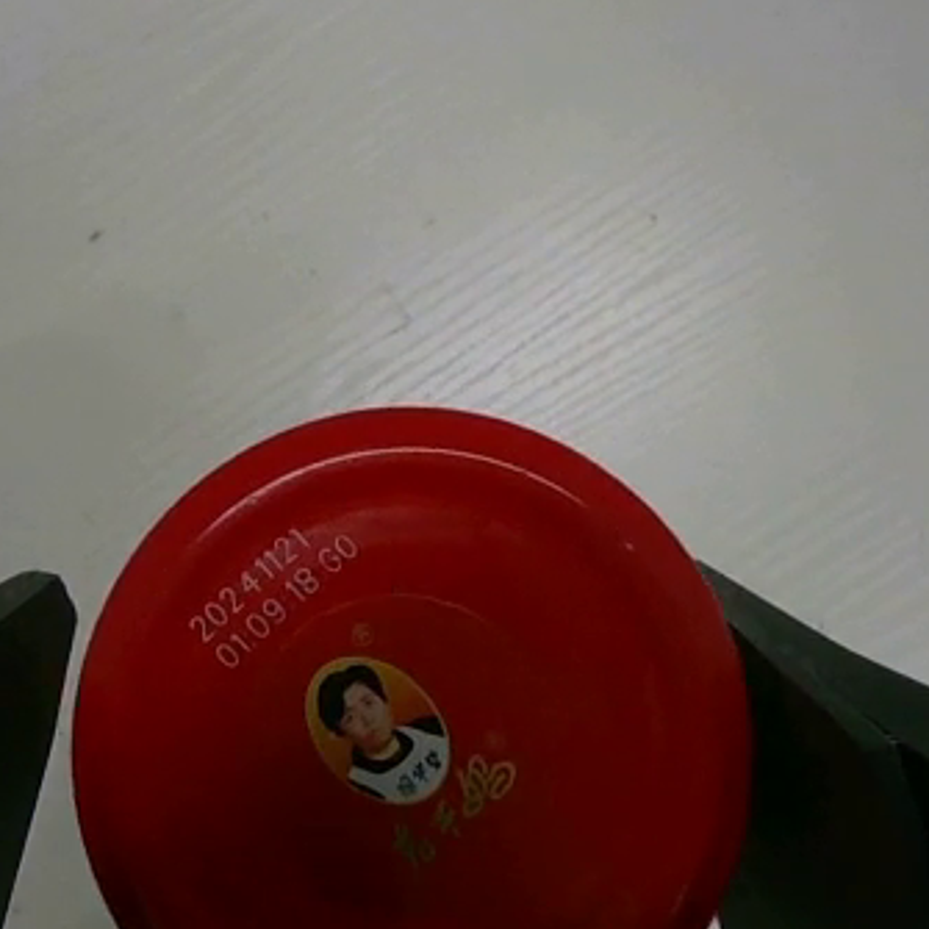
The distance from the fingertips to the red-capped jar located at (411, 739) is 2 in.
